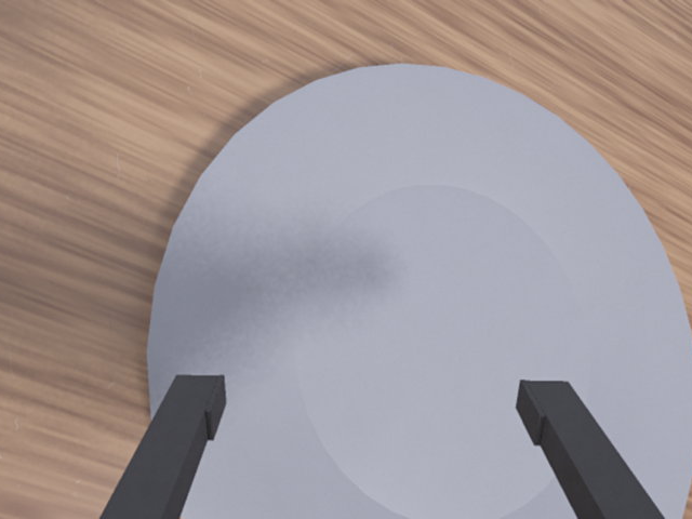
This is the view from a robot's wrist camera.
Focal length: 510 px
(1) The point at (571, 200) and the plate seen at (417, 306): which of them is farther from the lens?
Solution: point at (571, 200)
(2) Is the point at (358, 341) more remote from the camera than the point at (581, 20)? Write 1 for yes and 0 for no.
Solution: 0
(3) I'm trying to figure out how much farther back the point at (380, 305) is than the point at (97, 347). Any idea? Give it in m. Number only.
Solution: 0.039
(4) How far would I have to move to get from the point at (571, 200) to the plate seen at (417, 306) in a straight line? Give it in m. Number only.
Solution: 0.108
(5) how far away is the point at (581, 20) from the point at (97, 347)
Give it in m. Number only.
Solution: 0.333
(6) Taking 0.1 m as the threshold, is the point at (507, 449) beyond it from the camera? Write 1 for yes and 0 for no.
Solution: 1
